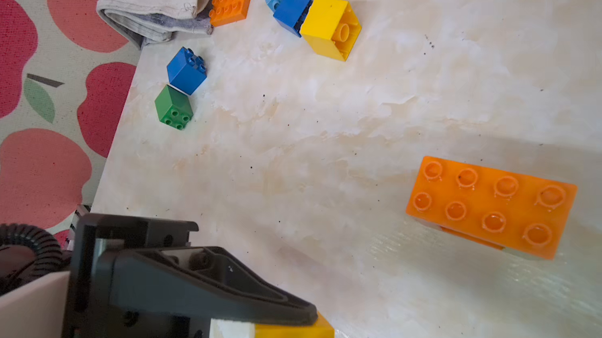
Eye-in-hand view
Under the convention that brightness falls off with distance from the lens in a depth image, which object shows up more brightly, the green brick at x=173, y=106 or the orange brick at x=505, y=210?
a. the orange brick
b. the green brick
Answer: a.
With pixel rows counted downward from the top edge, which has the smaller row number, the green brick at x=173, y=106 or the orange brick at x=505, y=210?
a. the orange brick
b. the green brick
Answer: b.
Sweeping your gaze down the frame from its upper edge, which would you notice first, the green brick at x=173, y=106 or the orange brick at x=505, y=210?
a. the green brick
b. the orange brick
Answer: a.
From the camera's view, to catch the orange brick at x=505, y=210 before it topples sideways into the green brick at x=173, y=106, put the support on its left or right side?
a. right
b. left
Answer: b.
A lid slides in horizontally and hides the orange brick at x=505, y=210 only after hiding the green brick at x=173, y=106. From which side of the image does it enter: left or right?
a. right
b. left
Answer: b.
